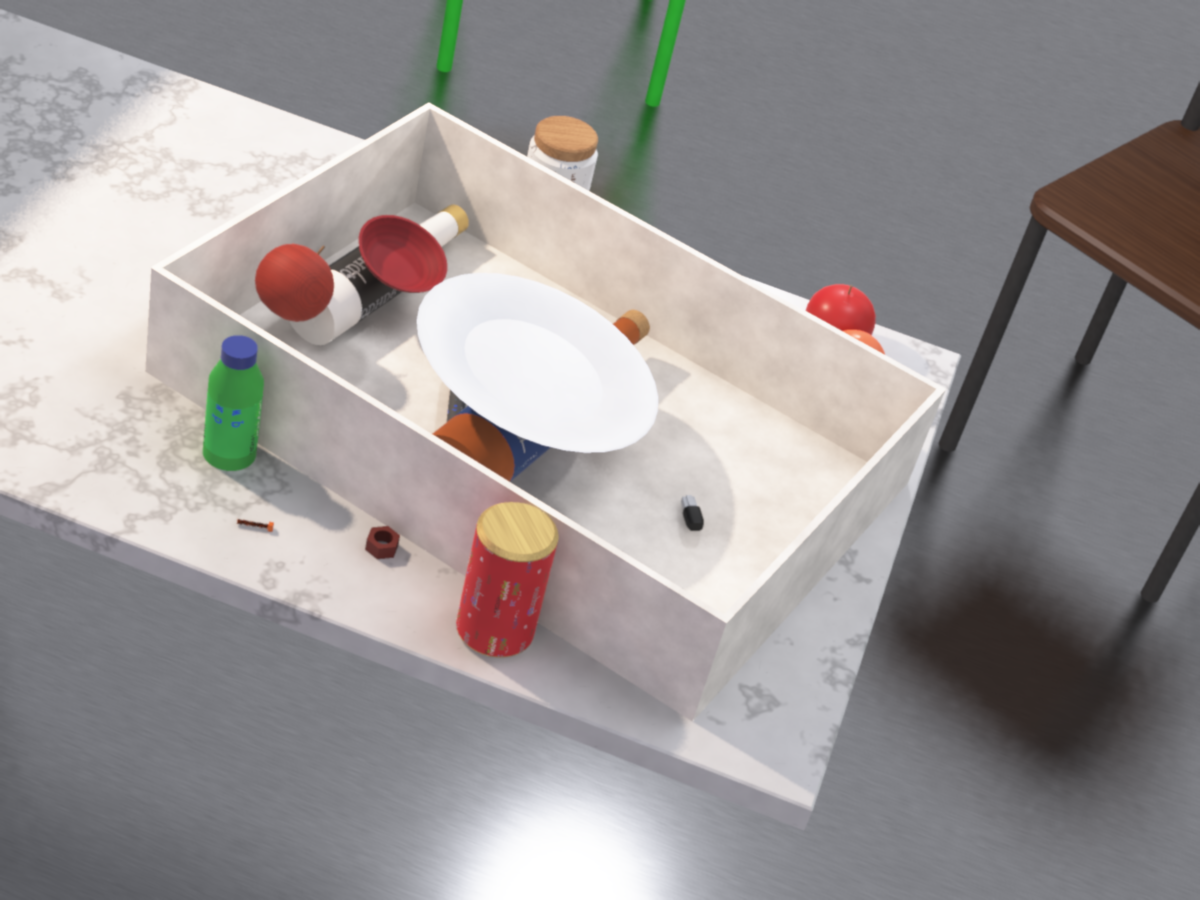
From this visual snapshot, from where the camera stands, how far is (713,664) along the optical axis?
1.61 metres

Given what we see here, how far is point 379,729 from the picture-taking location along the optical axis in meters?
2.46

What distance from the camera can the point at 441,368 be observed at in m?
1.72

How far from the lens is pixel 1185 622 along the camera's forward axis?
9.484 feet

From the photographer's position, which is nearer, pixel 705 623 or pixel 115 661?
pixel 705 623

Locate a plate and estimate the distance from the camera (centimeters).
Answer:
(537, 362), 180.7 centimeters

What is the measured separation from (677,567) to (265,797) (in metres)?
0.80

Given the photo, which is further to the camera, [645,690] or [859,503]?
[859,503]

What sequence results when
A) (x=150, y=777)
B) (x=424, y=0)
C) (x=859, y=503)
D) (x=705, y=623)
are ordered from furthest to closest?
(x=424, y=0) > (x=150, y=777) > (x=859, y=503) > (x=705, y=623)

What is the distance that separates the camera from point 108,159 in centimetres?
206.2

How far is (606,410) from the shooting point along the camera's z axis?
1793 millimetres

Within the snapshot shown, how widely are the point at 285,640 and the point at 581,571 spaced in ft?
3.24

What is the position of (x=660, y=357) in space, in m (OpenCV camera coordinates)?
(0.060, -0.091, 1.992)

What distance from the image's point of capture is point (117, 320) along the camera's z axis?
188.1cm

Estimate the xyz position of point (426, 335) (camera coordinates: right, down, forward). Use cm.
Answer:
(-15.0, -9.9, 174.7)

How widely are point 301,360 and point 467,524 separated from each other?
0.650ft

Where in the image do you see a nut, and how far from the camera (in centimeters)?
[382,536], 173.1 centimeters

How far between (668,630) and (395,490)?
0.902 ft

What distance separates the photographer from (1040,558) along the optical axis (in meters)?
2.93
